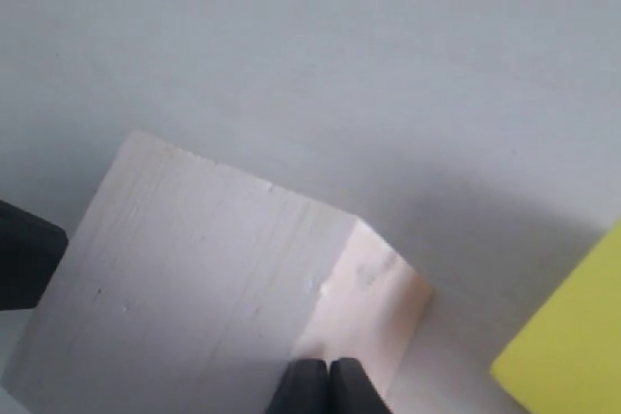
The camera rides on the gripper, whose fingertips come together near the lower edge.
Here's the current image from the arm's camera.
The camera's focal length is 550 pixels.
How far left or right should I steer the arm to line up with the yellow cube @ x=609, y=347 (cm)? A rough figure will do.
Right by 6 cm

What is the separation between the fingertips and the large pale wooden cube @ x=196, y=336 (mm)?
34 mm

